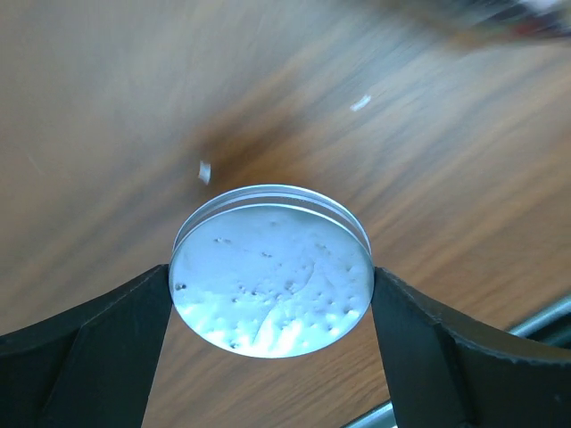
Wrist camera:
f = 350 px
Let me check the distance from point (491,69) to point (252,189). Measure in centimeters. about 14.2 cm
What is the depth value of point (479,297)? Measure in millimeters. about 234 mm
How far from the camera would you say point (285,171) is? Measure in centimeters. about 18.7 cm
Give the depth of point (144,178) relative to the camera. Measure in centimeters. about 18.1 cm
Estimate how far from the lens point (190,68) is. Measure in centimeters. about 16.3 cm
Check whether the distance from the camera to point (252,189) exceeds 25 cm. nope
